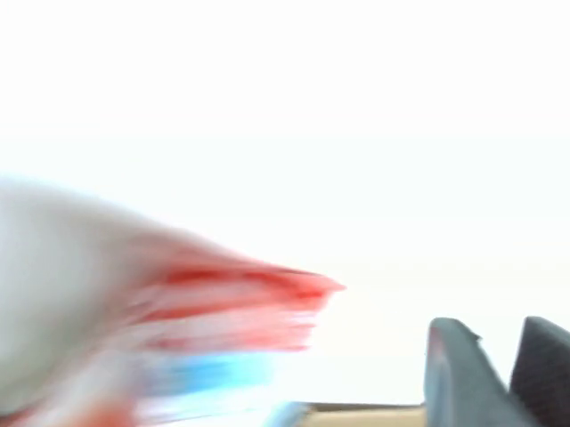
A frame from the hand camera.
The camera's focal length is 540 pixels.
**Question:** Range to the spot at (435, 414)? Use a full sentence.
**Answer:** The camera is separated from the spot at (435, 414) by 0.104 m.

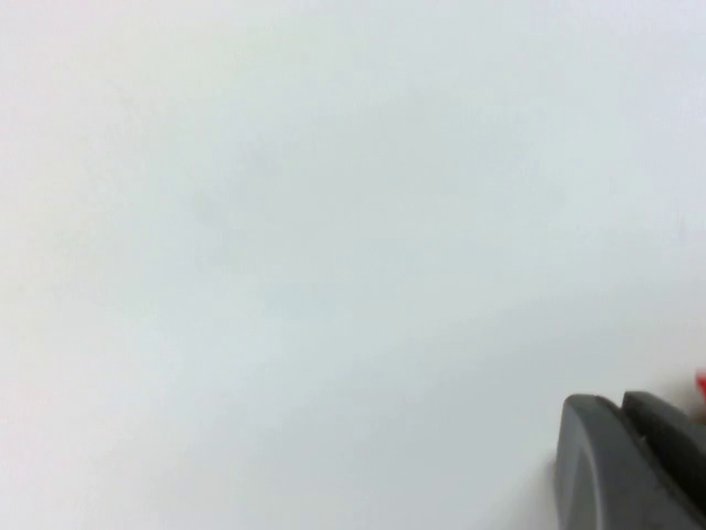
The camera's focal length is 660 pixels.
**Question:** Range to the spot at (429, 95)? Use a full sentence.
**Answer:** The camera is separated from the spot at (429, 95) by 0.253 m.

